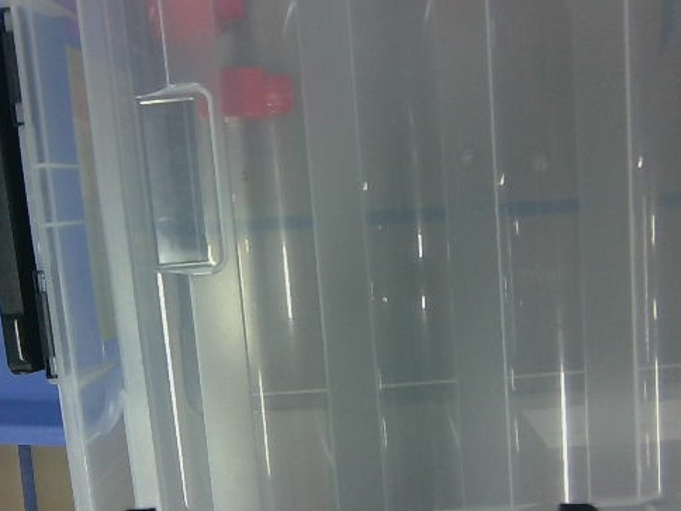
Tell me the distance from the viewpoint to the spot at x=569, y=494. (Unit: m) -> Estimated at 0.335 m.
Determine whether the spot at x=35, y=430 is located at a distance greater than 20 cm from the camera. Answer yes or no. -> Yes.
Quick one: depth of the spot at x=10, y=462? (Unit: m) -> The spot at x=10, y=462 sits about 0.481 m away.
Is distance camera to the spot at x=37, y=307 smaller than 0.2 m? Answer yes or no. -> No.
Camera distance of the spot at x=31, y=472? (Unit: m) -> Depth: 0.483 m.
